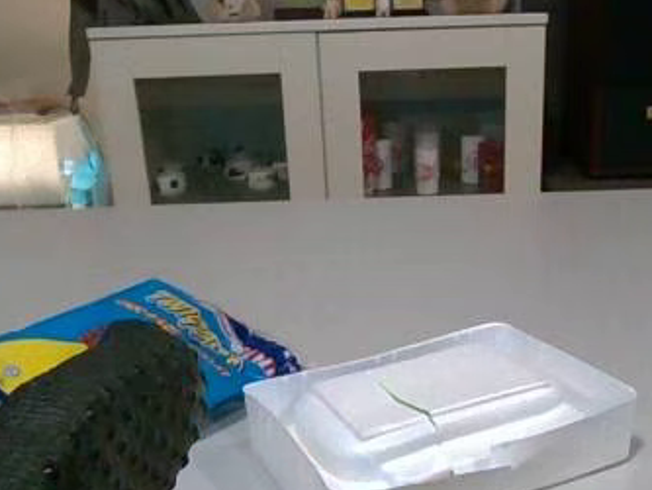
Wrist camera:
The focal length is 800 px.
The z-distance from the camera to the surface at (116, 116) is 126.8 cm.
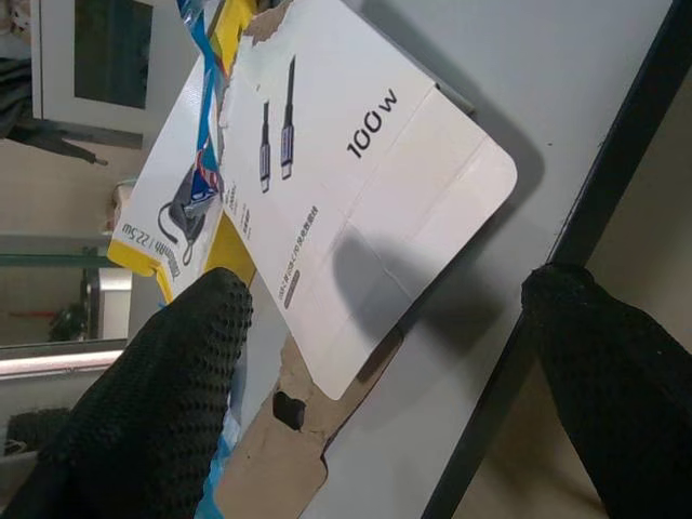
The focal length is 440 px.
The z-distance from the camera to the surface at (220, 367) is 8.1 cm.
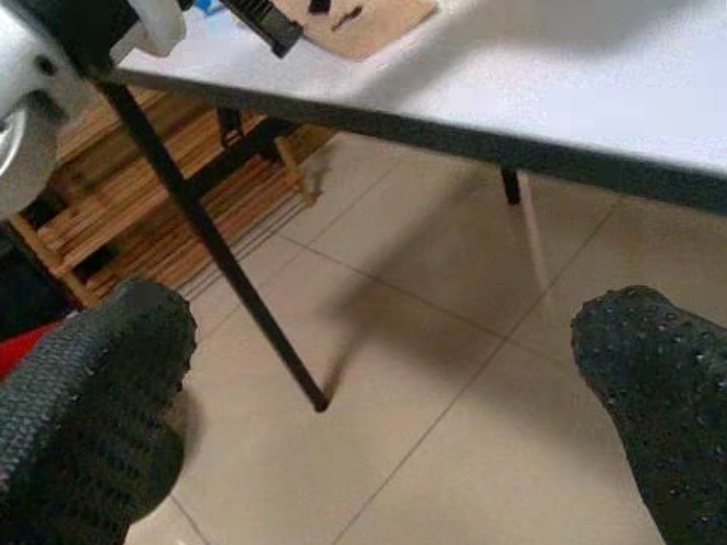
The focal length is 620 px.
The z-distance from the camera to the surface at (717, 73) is 19.2 cm.
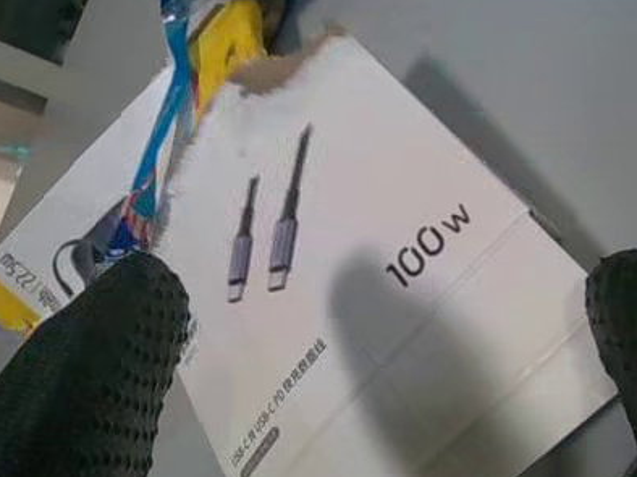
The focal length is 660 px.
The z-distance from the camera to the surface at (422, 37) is 18.3 cm.
